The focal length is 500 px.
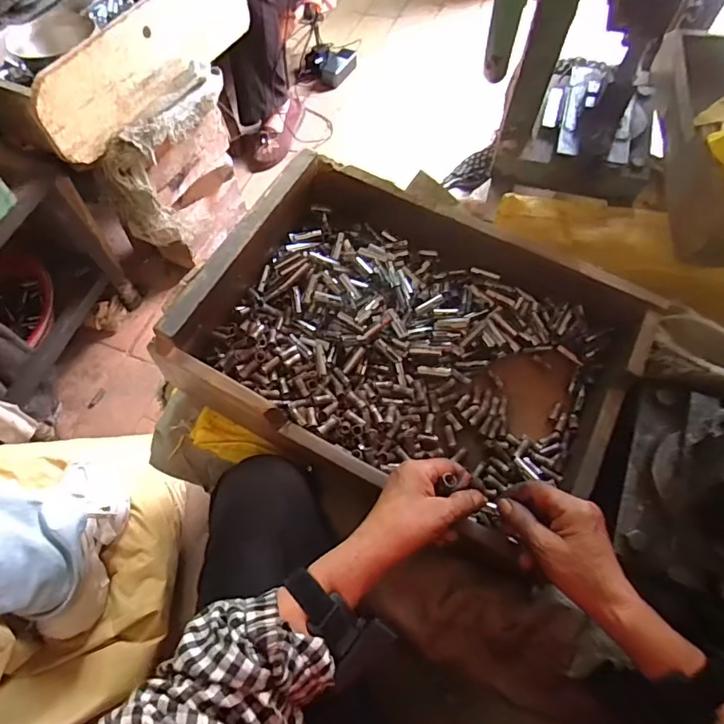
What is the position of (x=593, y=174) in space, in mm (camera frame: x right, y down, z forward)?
(339, -278, 786)

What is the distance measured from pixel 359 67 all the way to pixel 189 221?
0.818 m

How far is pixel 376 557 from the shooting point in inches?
16.05

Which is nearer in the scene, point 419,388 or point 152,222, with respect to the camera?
point 419,388

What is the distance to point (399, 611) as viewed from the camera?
1.680 feet

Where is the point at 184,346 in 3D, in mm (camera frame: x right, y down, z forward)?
(-194, -17, 524)

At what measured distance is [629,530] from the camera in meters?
0.521

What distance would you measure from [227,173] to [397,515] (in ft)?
3.030

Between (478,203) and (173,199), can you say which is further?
(173,199)

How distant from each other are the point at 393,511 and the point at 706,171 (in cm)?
68.0

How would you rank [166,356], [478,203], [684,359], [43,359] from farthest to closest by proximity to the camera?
[43,359] → [478,203] → [684,359] → [166,356]

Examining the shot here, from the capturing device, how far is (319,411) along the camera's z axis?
53.9cm

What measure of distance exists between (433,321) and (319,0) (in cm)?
122.3

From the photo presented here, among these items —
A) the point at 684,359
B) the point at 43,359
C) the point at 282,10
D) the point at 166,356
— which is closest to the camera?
the point at 166,356

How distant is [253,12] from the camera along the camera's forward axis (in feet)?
3.864

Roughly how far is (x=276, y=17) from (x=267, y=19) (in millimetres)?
36

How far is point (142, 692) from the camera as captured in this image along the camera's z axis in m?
0.336

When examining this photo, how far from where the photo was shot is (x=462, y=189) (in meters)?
0.942

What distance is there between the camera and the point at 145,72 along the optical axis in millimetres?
847

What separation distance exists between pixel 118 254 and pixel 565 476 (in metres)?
1.075

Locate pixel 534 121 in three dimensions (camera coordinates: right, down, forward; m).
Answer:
(0.253, -0.360, 0.782)

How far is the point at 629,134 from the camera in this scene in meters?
0.773

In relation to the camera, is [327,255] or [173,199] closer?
[327,255]
